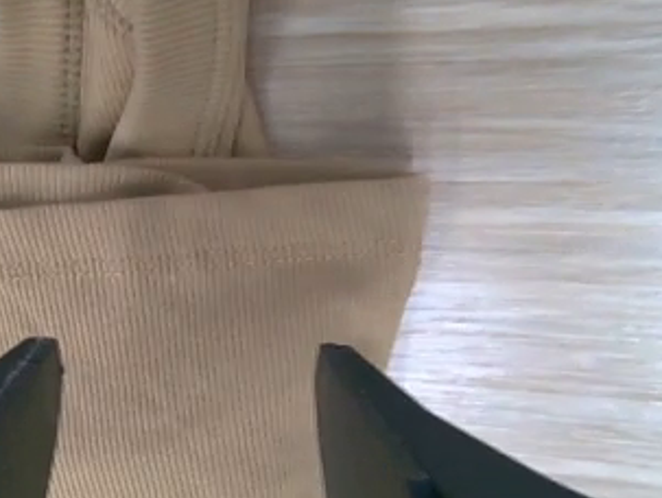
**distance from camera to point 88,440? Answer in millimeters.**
About 195 mm.

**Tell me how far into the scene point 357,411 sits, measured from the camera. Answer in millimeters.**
Somewhere near 109 mm.

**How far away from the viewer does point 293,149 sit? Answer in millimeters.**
Roughly 201 mm.

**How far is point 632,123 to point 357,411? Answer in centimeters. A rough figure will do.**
~11 cm

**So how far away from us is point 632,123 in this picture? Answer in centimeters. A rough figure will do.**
Its depth is about 19 cm.

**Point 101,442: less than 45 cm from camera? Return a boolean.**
True

